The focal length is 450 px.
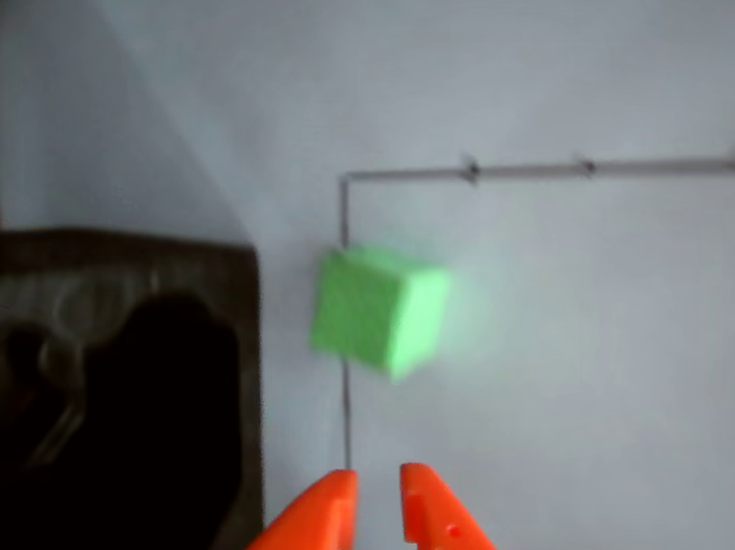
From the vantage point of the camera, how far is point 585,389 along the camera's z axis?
0.485ft

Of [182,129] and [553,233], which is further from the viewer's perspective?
[182,129]

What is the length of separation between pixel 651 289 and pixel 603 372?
3.1 cm

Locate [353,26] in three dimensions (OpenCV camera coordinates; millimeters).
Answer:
(-5, -96, 180)

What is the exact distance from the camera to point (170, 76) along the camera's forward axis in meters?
0.228

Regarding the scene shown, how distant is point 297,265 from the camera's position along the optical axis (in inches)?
8.03

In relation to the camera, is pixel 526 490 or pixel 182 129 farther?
pixel 182 129

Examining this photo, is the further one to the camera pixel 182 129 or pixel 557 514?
pixel 182 129

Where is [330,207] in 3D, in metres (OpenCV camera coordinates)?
(-0.016, -0.029, 0.194)

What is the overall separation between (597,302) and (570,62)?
76 mm

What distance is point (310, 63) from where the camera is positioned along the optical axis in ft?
0.629

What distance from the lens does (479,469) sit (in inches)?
6.62

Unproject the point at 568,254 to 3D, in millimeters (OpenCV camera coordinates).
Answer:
(66, -7, 148)

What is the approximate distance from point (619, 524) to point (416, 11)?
19.1 centimetres

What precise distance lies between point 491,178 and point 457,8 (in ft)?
0.195

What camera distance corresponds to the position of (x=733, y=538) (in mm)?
129

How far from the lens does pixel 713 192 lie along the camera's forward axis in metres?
0.128

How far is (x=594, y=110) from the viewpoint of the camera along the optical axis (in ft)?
0.457

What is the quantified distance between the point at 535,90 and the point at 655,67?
3.4 cm

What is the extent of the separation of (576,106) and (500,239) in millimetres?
48

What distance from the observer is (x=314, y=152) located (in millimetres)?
196
